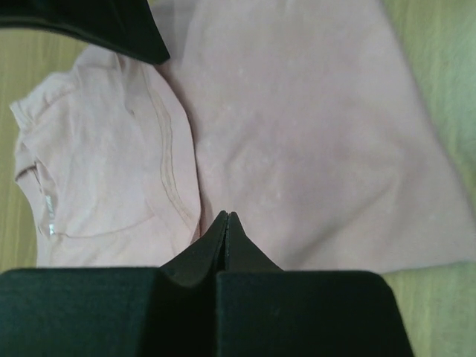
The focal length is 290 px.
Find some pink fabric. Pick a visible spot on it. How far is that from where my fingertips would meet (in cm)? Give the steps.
Where the fingertips would meet: at (227, 218), depth ≈ 14.9 cm
Pink fabric: at (316, 143), depth ≈ 21.3 cm
Forward = object depth − fingertip depth = 21.3 − 14.9 = 6.4 cm
Right of the fingertips ≈ 6.2 cm
Down from the fingertips ≈ -4.7 cm
Total distance = √(forward² + right² + down²) = √(6.4² + 6.2² + (-4.7)²) = 10.1 cm
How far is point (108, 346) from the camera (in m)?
0.03
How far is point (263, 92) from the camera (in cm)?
23.2
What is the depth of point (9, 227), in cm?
38.2
